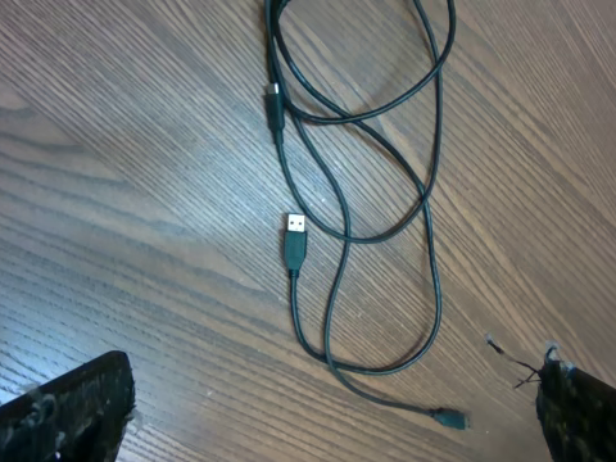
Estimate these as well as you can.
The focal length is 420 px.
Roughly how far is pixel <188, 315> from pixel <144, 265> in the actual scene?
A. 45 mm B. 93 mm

A

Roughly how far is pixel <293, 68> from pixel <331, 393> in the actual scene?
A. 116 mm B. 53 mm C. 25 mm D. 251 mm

D

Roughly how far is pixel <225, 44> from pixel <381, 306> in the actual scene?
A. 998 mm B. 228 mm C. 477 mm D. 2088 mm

B

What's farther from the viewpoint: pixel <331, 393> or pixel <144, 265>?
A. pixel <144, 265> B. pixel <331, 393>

B

